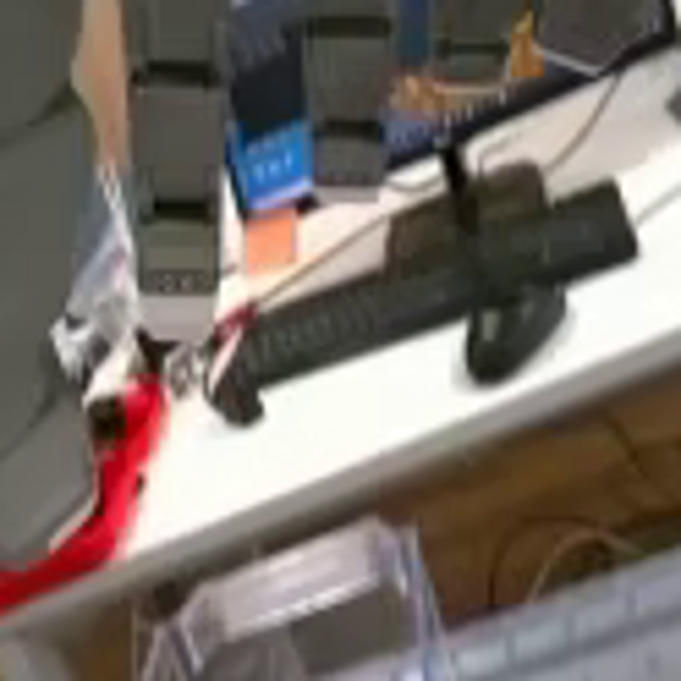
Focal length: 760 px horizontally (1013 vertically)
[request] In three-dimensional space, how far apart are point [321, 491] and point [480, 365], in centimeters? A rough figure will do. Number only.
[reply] 15
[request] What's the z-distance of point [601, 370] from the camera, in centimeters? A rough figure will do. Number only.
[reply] 60
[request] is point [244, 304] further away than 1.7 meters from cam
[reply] no
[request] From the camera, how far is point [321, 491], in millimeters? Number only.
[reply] 631
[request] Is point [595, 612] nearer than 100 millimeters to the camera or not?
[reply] no
